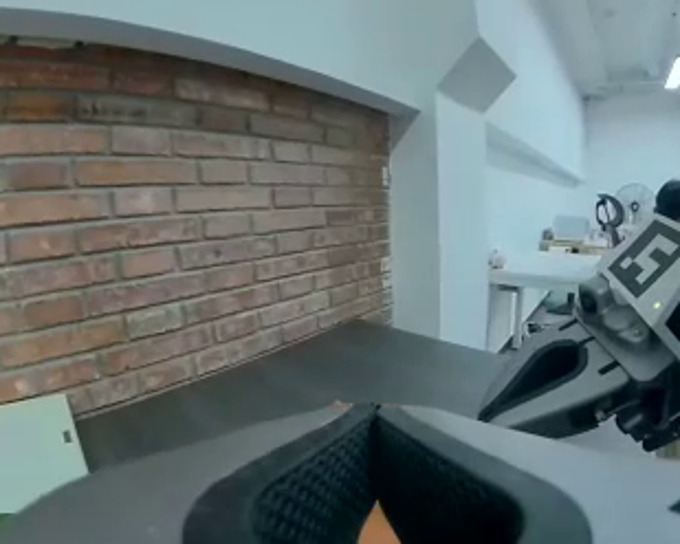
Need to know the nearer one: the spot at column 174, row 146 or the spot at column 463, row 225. the spot at column 174, row 146
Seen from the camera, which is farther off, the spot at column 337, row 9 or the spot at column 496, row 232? the spot at column 496, row 232
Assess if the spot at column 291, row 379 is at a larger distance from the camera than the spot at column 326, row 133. no
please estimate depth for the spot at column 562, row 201 364.9 centimeters
